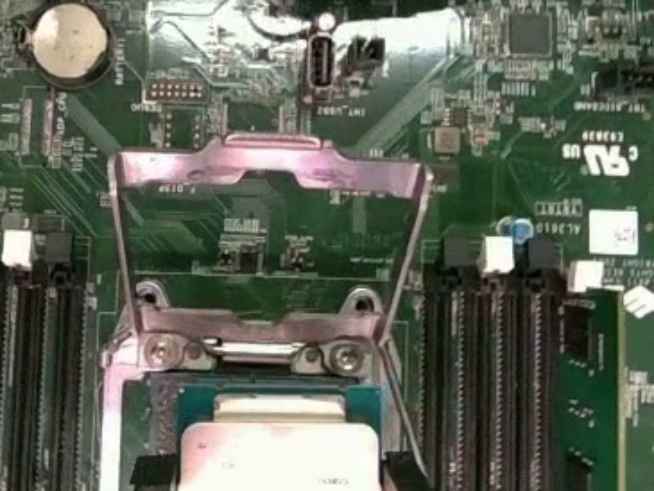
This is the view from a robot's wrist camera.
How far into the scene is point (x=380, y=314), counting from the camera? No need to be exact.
19 cm

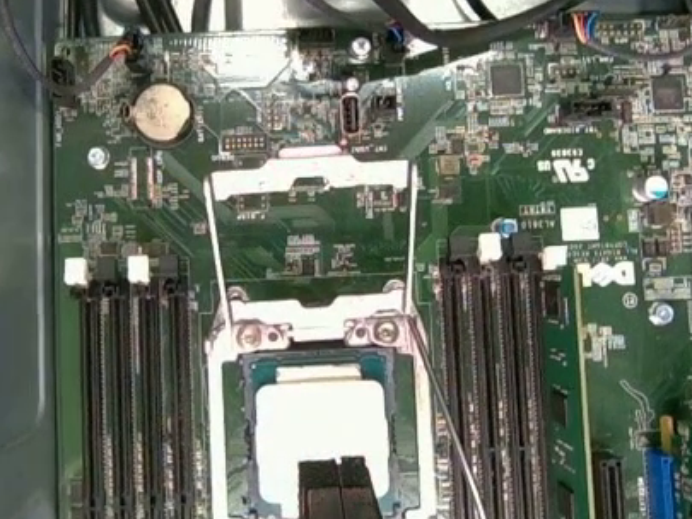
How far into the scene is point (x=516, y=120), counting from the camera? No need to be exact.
24 cm

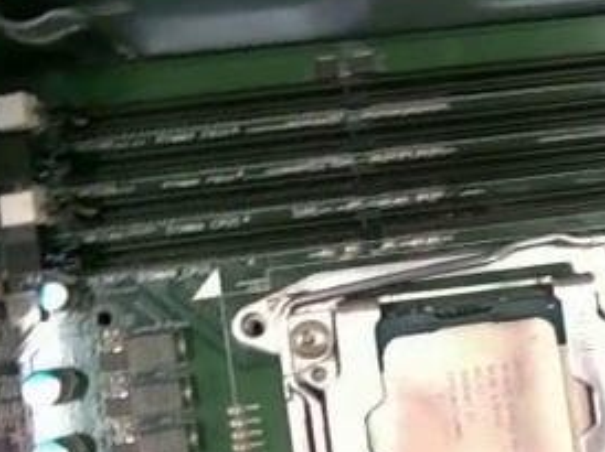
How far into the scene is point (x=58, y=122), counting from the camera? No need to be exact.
20 cm

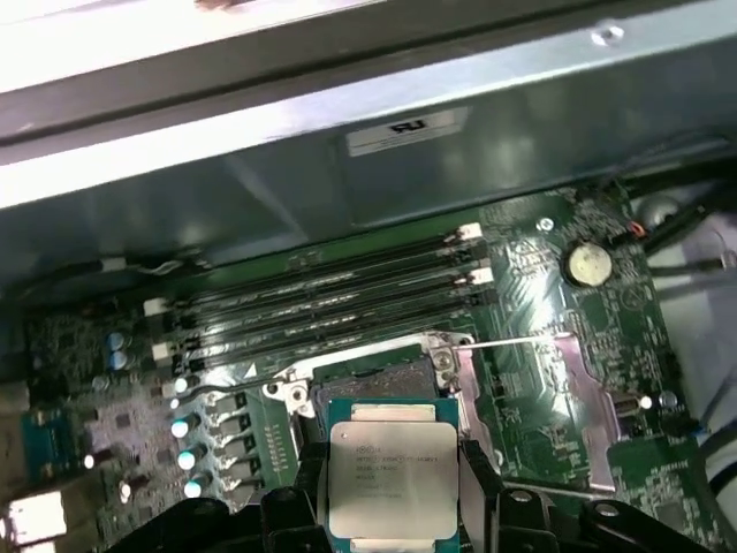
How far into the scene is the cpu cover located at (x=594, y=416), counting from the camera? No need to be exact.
21 cm

